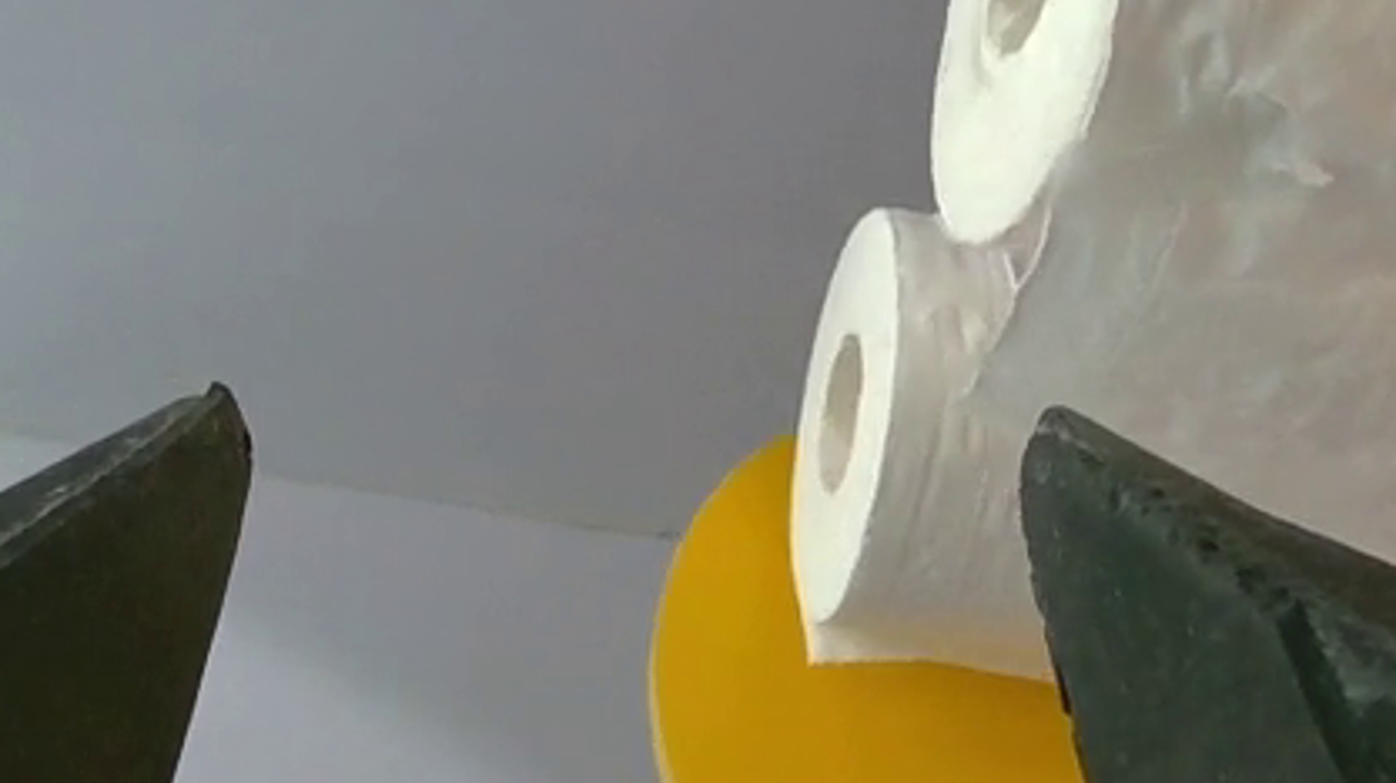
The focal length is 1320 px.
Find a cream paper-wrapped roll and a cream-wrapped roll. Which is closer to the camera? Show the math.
Cream paper-wrapped roll: at (1340, 55), depth ≈ 18.3 cm
Cream-wrapped roll: at (908, 530), depth ≈ 27.3 cm
Depths: 18.3 < 27.3
Closer to the camera: cream paper-wrapped roll
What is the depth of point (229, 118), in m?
0.553
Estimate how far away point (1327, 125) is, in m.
0.187
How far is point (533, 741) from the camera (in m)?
0.598
